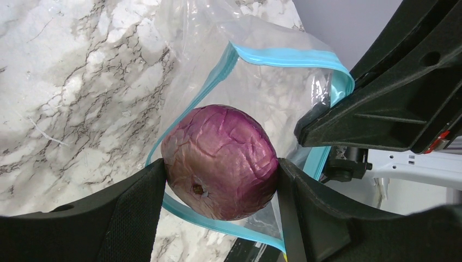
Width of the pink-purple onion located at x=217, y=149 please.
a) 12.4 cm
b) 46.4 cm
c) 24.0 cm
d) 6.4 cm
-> d
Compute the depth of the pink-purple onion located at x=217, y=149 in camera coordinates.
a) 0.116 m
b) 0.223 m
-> a
